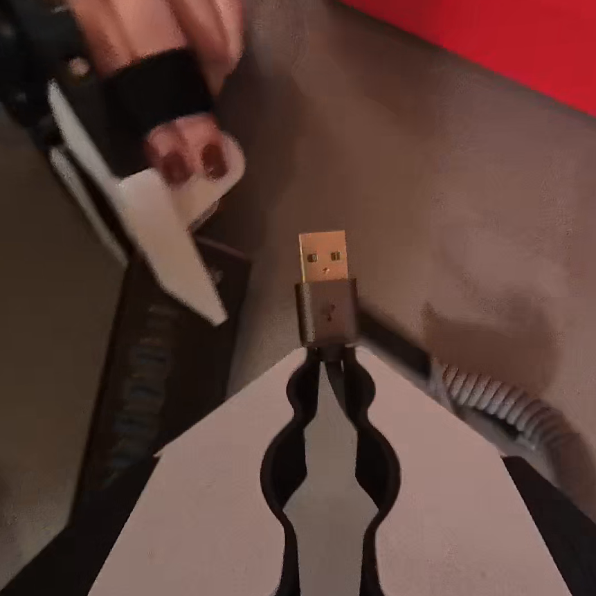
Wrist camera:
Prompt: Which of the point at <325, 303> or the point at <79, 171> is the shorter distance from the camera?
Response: the point at <325, 303>

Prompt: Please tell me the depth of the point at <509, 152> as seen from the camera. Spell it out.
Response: two hundred ninety-five millimetres

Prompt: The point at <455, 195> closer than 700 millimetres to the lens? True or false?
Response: true

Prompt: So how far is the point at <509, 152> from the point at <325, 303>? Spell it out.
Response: one hundred ninety-five millimetres

